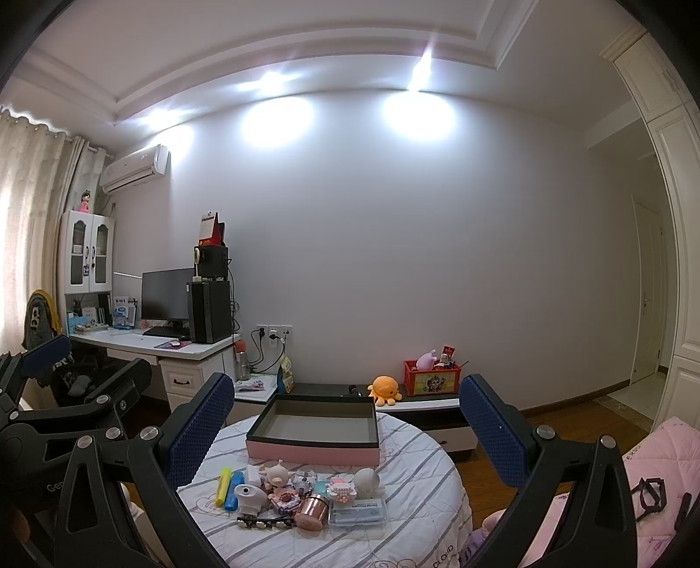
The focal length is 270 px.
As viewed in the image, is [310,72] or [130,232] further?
[130,232]

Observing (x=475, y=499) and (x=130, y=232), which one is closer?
(x=475, y=499)

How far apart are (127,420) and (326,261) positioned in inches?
81.62

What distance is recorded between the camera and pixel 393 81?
59.30 inches

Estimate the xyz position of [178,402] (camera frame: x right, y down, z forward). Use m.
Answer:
(-0.950, 0.591, 1.251)

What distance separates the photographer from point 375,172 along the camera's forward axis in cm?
166.1

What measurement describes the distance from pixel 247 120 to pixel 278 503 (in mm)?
2305

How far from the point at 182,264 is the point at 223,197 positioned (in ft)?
1.94

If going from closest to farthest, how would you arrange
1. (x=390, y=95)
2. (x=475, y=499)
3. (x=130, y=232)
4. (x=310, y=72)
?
(x=475, y=499) < (x=310, y=72) < (x=390, y=95) < (x=130, y=232)

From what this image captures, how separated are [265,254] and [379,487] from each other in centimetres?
159.5

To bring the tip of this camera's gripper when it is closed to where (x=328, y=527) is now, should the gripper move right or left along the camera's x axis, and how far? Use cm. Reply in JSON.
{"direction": "left", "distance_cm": 2.6}

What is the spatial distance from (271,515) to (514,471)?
432mm

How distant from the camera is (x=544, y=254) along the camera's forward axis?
1.62 meters

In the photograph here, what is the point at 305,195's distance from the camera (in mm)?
1694

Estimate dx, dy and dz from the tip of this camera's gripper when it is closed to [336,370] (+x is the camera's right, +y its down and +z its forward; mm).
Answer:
(-55, 431, 1609)

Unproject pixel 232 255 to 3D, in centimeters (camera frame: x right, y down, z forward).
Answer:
(-77.6, -30.4, 174.0)

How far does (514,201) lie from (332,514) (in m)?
2.10

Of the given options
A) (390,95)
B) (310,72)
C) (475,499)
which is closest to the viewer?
(475,499)

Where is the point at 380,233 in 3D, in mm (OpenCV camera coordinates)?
(229, -420, 1681)

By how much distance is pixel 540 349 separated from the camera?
1656 mm

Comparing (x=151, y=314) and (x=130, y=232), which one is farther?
(x=130, y=232)

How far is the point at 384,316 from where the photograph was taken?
1.71 metres

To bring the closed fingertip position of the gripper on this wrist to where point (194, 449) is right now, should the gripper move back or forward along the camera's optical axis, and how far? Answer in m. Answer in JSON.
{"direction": "back", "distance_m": 0.058}

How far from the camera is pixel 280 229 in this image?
1713 millimetres

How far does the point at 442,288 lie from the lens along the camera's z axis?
1678 millimetres

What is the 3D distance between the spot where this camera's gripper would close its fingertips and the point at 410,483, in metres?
0.43

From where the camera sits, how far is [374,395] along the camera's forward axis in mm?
1461
